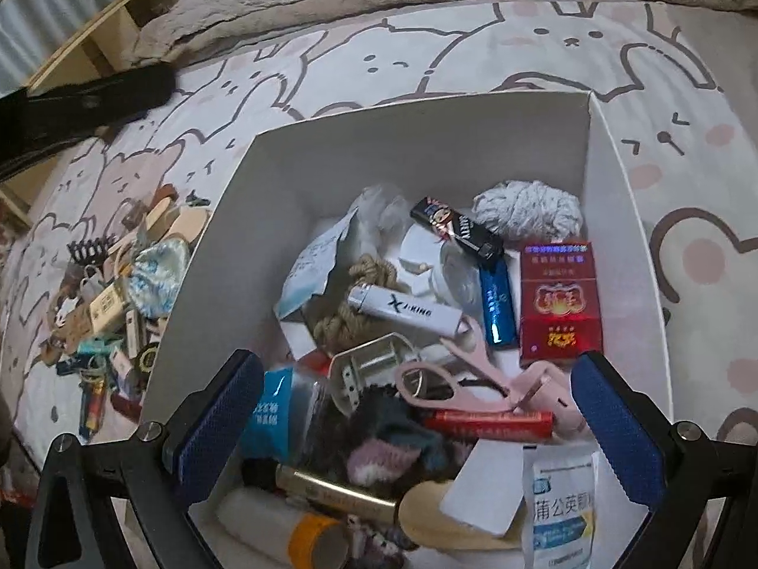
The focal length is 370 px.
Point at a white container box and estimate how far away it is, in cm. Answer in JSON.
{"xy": [299, 173], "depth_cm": 30.2}
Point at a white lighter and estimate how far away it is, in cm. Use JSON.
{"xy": [368, 299], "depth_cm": 24.3}
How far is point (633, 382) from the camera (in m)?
0.14
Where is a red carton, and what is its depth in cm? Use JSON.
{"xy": [561, 323], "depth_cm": 22.2}
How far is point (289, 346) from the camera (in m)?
0.26
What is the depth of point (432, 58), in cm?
47.7
